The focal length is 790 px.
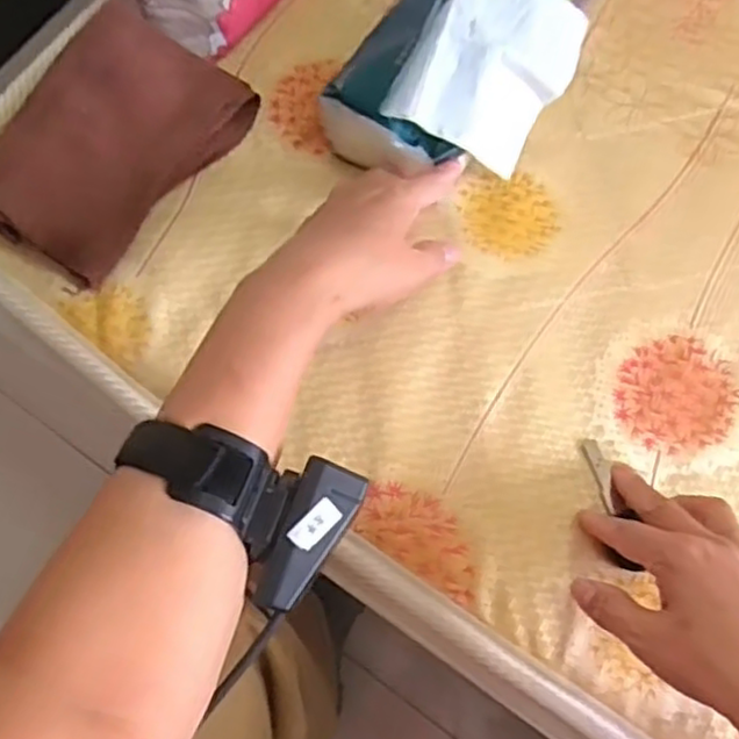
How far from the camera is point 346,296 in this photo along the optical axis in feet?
1.216

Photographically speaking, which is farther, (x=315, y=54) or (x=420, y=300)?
(x=315, y=54)

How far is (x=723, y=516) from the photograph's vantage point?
15.01 inches

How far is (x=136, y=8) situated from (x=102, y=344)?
8.41 inches

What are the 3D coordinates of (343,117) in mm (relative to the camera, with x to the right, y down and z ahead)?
(-15, -147, 479)

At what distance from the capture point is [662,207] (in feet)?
1.593

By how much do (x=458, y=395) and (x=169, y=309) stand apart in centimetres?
17.7

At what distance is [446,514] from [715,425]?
16.4 cm

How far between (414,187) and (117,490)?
0.215 meters

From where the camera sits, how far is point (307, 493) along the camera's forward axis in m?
0.347

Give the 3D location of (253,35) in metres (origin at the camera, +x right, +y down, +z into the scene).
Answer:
(-0.075, -0.219, 0.542)

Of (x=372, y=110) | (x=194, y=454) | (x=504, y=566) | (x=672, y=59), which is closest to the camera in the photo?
(x=194, y=454)

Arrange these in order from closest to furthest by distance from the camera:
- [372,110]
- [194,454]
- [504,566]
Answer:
1. [194,454]
2. [504,566]
3. [372,110]

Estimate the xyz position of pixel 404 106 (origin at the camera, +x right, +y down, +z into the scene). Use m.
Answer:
(0.021, -0.147, 0.454)

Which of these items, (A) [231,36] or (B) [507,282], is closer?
(B) [507,282]

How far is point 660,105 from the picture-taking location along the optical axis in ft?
1.673

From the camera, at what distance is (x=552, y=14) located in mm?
477

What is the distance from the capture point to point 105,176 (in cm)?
47.9

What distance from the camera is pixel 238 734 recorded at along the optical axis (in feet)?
1.238

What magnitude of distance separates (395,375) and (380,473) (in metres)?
0.058

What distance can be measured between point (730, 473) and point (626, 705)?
142 millimetres

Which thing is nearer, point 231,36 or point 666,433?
point 666,433

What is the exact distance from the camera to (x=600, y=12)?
0.546m
